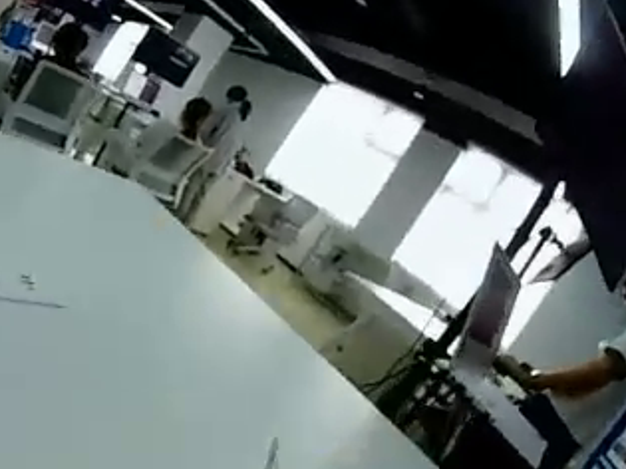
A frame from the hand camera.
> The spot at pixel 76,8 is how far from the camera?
Looking through the camera, the spot at pixel 76,8 is about 2.41 m away.
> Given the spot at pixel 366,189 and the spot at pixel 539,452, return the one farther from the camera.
Of the spot at pixel 366,189 and the spot at pixel 539,452, the one farther from the camera is the spot at pixel 366,189.
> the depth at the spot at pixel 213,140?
Along the camera's viewing axis, the spot at pixel 213,140 is 3.35 m out.
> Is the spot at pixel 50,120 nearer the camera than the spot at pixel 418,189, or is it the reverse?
Comparing how far the spot at pixel 50,120 and the spot at pixel 418,189 are from the camera, the nearer is the spot at pixel 50,120.
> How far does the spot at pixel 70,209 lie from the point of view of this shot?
Along the camera's viewing axis, the spot at pixel 70,209 is 0.58 m out.
